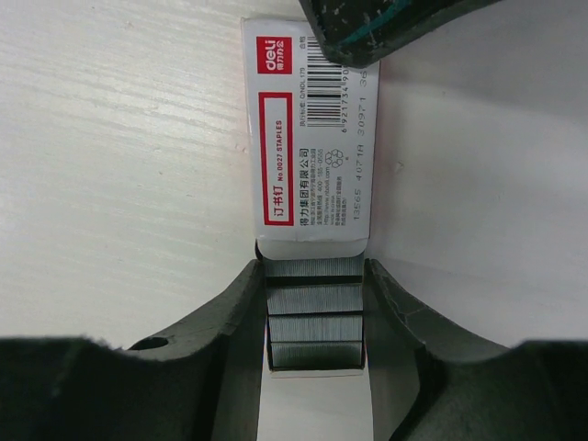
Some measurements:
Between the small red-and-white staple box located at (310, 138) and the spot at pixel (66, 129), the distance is 0.082 m.
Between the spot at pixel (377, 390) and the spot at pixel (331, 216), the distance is 0.055 m.
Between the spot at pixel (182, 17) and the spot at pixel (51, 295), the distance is 0.119 m.
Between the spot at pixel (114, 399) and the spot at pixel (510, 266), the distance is 0.148 m.
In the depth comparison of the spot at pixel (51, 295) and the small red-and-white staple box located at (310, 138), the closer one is the small red-and-white staple box located at (310, 138).
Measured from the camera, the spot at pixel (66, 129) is 0.136 m away.
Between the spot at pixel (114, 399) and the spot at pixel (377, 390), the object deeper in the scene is the spot at pixel (377, 390).
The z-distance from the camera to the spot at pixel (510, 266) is 0.148 m.
